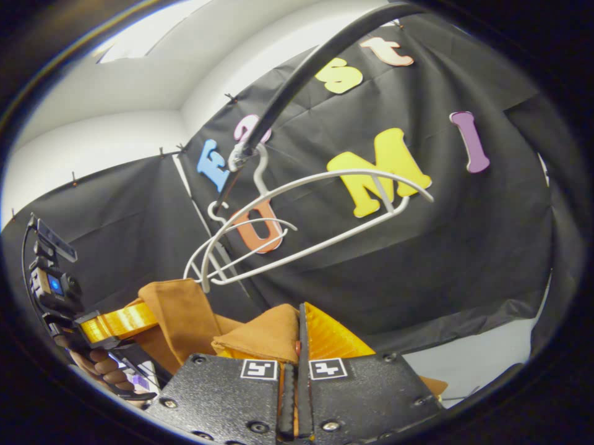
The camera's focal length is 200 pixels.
Between the spot at (227, 122) and the curved black rail at pixel (292, 80), the one that lies farther from the camera is the spot at (227, 122).
From the lens, the spot at (315, 222) is about 859 millimetres away.
The z-distance from the camera to the spot at (189, 142) is 1060 millimetres.
From the lens, the spot at (328, 361) is about 62 millimetres away.
The z-distance from the camera to the spot at (336, 100) is 695 millimetres.
Measured from the camera, the spot at (434, 332) is 780 millimetres away.
Relative to the camera, the spot at (359, 359) sits at a depth of 61 millimetres.
